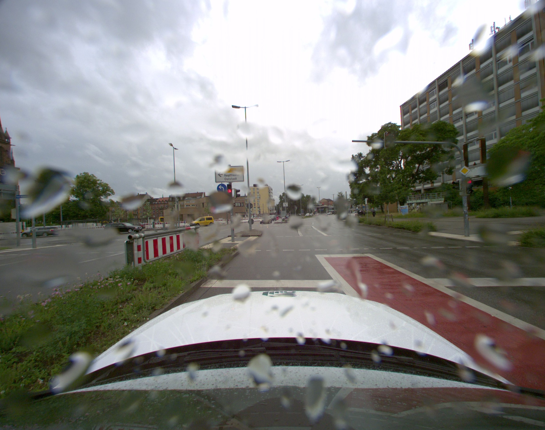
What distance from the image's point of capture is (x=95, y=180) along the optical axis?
74.8m

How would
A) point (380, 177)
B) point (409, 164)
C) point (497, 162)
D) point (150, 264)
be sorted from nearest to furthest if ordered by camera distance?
point (150, 264), point (497, 162), point (380, 177), point (409, 164)

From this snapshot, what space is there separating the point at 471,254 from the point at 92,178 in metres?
102

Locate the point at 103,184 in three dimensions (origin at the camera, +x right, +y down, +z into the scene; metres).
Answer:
(-63.68, -10.56, 75.18)

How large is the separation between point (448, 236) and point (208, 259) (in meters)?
13.5

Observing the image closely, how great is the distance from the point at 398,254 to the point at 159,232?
788 centimetres

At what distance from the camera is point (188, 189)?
11.5m

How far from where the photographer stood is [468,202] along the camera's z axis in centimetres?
3114

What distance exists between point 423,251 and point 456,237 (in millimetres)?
5465

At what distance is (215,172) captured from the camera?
1210cm

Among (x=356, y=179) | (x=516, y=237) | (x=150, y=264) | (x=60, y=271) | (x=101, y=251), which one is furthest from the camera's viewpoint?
(x=356, y=179)

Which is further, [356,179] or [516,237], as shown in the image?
[356,179]

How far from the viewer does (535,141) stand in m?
10.6

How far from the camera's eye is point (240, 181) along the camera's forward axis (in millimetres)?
12273

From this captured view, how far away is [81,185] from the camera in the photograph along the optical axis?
72.9 meters

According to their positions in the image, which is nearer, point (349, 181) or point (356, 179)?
point (356, 179)

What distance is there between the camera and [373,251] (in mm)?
8028

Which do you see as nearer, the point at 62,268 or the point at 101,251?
the point at 62,268

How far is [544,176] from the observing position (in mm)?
15292

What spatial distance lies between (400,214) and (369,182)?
14.5 meters

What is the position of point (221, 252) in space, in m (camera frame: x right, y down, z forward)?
(-1.98, 1.36, 7.35)

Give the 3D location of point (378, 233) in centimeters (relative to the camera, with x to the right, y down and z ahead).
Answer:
(743, 143, 1486)

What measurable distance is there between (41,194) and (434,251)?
102 m
